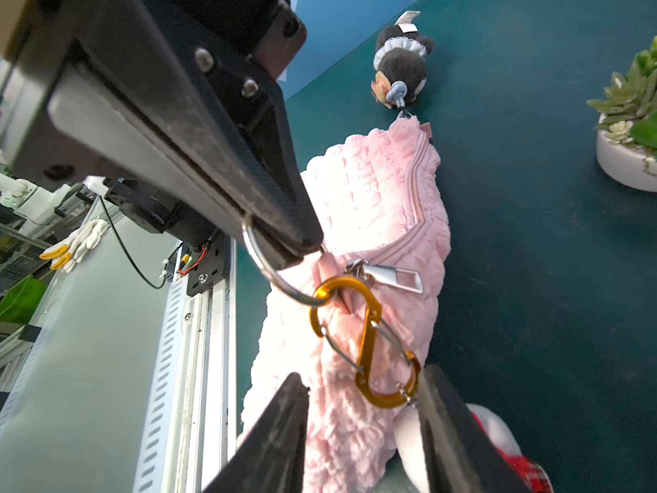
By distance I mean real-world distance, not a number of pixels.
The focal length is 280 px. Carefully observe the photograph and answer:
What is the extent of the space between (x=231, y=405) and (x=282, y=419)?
0.860ft

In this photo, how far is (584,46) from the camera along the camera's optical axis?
0.904ft

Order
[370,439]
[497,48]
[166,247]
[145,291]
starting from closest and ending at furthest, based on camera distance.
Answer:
[370,439]
[497,48]
[145,291]
[166,247]

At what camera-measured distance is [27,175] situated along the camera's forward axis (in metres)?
0.102

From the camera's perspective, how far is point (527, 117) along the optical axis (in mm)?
273

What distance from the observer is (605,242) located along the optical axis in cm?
18.7

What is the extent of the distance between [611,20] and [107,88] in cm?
47.0

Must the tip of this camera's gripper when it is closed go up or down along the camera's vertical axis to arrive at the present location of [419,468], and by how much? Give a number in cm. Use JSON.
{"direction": "down", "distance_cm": 4.6}

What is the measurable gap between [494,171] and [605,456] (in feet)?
0.710

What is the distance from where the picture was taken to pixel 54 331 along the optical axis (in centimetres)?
62.7

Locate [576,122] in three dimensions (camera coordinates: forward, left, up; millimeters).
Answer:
(241, -240, 112)

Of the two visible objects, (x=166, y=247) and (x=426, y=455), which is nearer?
(x=426, y=455)

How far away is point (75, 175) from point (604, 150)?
0.317 m

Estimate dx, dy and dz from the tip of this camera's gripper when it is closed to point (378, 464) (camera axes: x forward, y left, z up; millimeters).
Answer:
(55, -18, -63)

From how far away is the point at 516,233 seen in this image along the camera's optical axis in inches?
8.85

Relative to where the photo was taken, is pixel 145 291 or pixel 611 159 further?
pixel 145 291

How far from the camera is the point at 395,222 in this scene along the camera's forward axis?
20.8 centimetres

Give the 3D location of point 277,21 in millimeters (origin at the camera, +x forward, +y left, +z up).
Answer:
(112, 21, 86)

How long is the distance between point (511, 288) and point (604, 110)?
13.8 centimetres

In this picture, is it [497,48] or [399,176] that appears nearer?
[399,176]

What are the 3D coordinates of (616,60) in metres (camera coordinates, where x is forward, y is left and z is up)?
(0.248, -0.295, 0.177)

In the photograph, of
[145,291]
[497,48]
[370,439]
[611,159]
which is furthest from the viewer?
[145,291]

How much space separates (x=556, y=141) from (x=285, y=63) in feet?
0.873

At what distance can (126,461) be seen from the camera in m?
0.342

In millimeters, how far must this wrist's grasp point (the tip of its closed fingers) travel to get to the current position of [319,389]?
47

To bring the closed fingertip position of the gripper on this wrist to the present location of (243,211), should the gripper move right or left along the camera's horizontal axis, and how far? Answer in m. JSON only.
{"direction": "left", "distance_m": 0.037}

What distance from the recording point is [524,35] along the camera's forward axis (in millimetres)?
334
